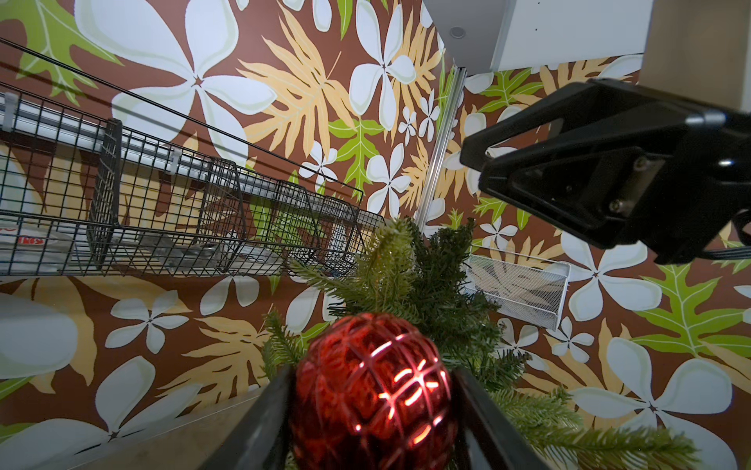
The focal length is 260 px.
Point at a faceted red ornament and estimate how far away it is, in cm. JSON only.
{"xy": [371, 416], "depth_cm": 6.5}
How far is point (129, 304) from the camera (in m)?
0.371
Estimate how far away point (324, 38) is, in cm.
49.4
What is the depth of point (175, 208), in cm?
38.2
